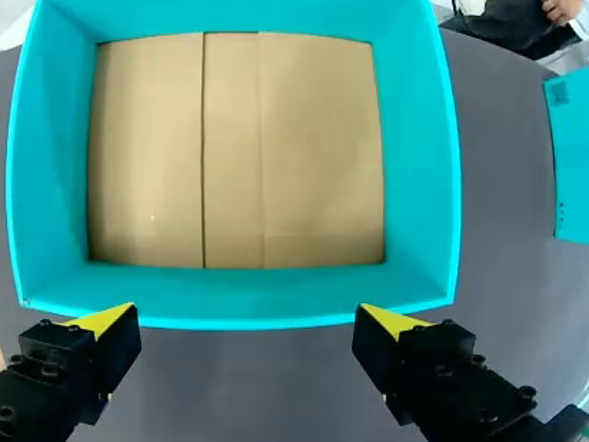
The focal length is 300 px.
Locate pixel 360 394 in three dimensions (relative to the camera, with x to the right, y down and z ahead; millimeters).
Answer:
(105, 252, 384)

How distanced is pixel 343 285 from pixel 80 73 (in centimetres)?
36.9

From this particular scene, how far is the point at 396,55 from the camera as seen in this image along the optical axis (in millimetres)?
279

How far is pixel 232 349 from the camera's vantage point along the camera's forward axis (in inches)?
13.66

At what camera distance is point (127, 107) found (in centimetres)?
29.4

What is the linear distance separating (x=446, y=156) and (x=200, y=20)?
0.950 ft

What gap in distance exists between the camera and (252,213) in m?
0.329

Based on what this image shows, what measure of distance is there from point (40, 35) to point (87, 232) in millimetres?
233

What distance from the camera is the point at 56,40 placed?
191mm

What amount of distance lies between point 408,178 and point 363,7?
0.612ft

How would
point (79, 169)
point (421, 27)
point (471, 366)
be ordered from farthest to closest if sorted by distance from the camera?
point (79, 169), point (421, 27), point (471, 366)

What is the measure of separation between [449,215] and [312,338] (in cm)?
22.5

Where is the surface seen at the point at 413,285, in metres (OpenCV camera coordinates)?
(0.113, 0.061, 0.266)

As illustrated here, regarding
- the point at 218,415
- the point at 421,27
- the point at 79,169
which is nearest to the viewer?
the point at 421,27

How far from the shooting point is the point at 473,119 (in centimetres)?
37.5

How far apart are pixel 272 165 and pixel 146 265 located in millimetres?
184

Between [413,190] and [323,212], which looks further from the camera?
[323,212]

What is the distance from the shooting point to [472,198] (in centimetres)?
38.3

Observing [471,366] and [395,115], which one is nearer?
[471,366]

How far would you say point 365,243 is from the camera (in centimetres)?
35.4

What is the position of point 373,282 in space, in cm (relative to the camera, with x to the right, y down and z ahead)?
(7.8, 6.0, 28.5)

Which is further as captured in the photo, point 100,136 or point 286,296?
point 100,136

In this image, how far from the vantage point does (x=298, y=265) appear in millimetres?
342
